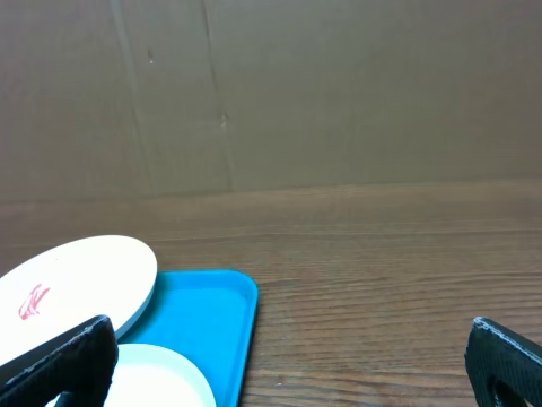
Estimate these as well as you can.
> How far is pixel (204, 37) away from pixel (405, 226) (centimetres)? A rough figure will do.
Approximately 40 cm.
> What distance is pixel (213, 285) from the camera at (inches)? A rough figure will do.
16 in, roughly.
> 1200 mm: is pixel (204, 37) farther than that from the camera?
nope
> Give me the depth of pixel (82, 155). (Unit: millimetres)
The depth is 661 mm.
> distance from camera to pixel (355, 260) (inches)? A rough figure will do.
17 in, roughly.
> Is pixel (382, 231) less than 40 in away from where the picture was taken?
yep
